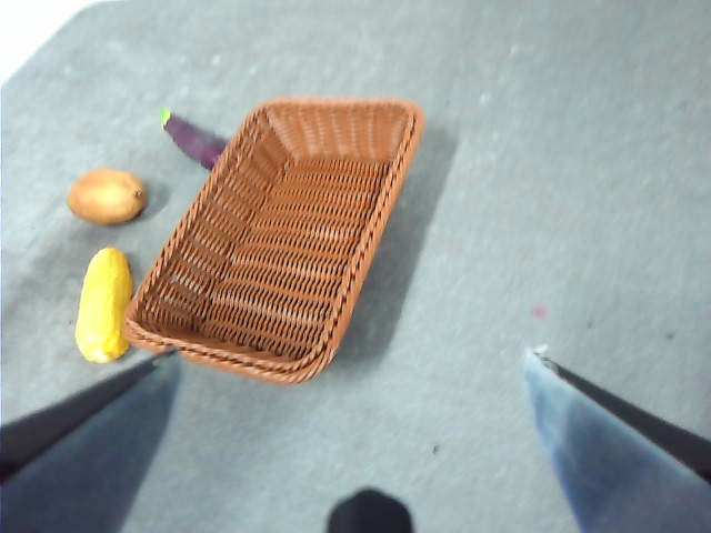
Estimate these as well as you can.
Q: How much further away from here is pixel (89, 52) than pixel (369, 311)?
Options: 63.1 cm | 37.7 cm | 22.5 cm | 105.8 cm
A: 37.7 cm
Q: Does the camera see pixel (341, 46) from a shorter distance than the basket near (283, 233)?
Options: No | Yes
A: No
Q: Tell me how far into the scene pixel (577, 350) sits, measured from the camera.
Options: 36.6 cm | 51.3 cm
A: 36.6 cm
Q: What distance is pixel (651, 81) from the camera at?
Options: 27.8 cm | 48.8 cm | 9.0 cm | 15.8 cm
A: 48.8 cm
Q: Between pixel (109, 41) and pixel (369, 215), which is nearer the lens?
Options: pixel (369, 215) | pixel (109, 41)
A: pixel (369, 215)
